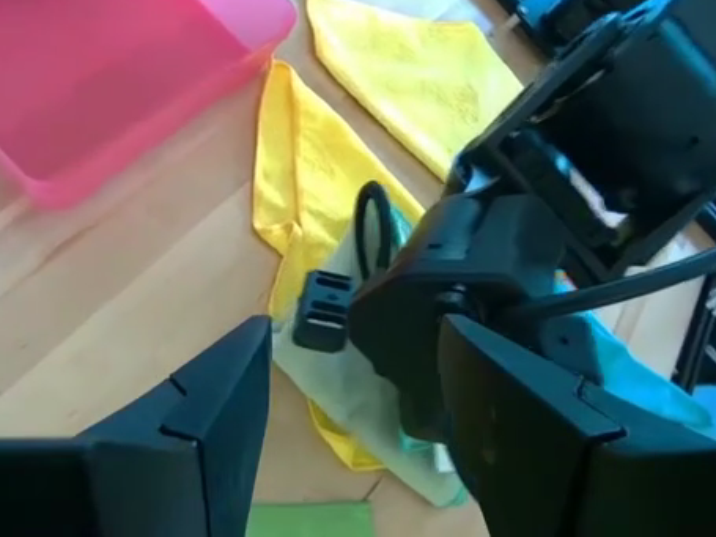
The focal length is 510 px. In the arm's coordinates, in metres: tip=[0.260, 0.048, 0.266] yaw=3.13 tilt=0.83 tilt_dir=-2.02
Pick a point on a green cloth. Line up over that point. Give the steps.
Green cloth: pixel (345, 514)
Spot straight below the gripper: (150, 425)
Error right in the picture ≈ 0.145 m
Error up in the picture ≈ -0.058 m
Picture right, in the arm's axes = (cos(yaw), sin(yaw)) = (cos(3.13), sin(3.13)) = (-1.000, 0.012)
Picture up, in the arm's axes = (-sin(yaw), cos(yaw)) = (-0.012, -1.000)
Move = error right × picture right + error up × picture up = 0.145 × (-1.000, 0.012) + (-0.058) × (-0.012, -1.000) = (-0.144, 0.060) m
Goal = tip + move = (0.260, 0.048) + (-0.144, 0.060) = (0.116, 0.108) m
Distance to move = √((-0.144)² + 0.060²) = 0.156 m
Lined up before moving (within 0.02 m)? 0.156 ≥ 0.02, so no
